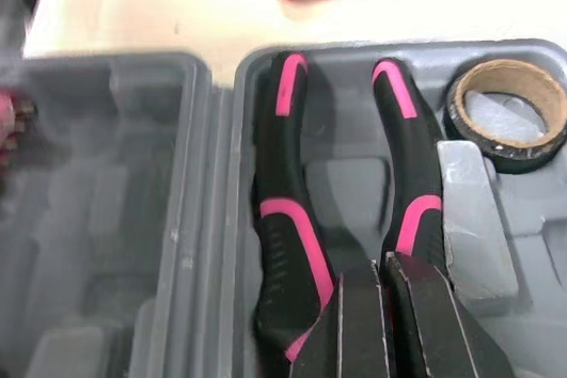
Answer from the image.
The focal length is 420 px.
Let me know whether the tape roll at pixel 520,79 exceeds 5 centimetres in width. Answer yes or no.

No

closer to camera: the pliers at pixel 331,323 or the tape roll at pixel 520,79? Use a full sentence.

Of the pliers at pixel 331,323 and the tape roll at pixel 520,79, nearest the camera position is the pliers.

